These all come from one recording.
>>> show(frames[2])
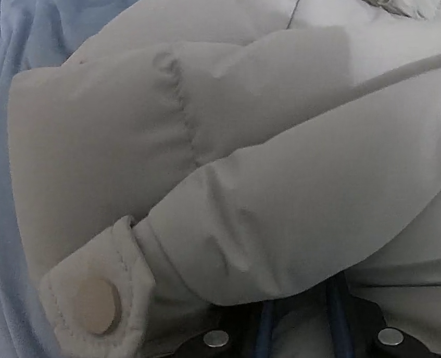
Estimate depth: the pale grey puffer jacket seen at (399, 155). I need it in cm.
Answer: It's roughly 7.7 cm from the lens.
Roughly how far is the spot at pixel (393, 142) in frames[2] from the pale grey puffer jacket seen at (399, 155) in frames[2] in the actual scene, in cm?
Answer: The distance is about 0.4 cm.
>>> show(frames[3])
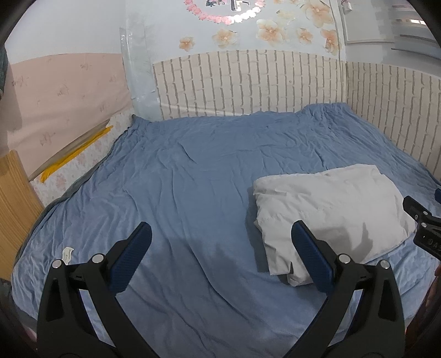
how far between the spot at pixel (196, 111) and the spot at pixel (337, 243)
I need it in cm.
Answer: ~146.0 cm
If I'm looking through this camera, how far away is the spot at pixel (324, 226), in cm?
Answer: The depth is 29.4 cm.
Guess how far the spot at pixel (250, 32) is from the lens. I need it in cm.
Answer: The camera is 102.1 cm from the spot at pixel (250, 32).
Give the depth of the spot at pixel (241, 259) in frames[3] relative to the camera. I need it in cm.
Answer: The spot at pixel (241, 259) in frames[3] sits about 37.0 cm away.
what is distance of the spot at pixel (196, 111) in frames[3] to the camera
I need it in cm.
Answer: Looks like 144.2 cm.
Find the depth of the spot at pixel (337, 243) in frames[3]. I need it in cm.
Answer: 26.8 cm, roughly.
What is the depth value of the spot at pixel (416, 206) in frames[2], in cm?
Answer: Approximately 7.7 cm.
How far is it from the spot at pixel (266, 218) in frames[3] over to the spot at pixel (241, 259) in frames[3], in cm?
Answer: Somewhere around 11.8 cm.
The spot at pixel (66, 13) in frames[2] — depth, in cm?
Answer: 26.8 cm.
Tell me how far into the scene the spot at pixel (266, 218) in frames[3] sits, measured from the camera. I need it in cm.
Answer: Roughly 34.8 cm from the viewpoint.
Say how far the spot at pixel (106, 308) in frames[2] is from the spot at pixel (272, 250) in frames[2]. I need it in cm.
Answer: Estimated: 4.5 cm.
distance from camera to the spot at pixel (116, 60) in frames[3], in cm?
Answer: Roughly 95.2 cm from the viewpoint.
